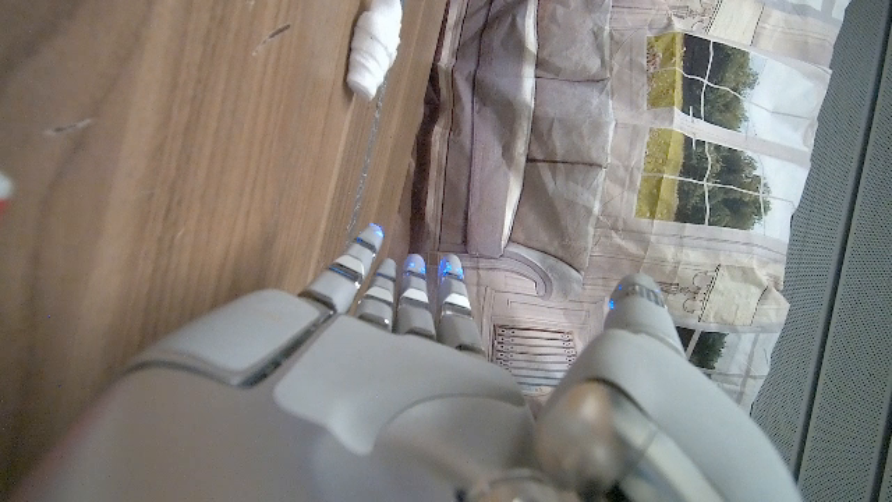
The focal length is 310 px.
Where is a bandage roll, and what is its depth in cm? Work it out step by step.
Location: (378, 42)
Edge pixels: (351, 43), (396, 52)
Size in the image = √((396 − 351)² + (52 − 43)²) = 46 px
Actual size ≈ 3.6 cm
Depth = focal length × actual size ÷ size in the image = 310 × 3.6 ÷ 46 = 24.3 cm
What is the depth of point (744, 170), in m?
0.592
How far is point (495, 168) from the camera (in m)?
0.617
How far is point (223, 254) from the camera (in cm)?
16.6
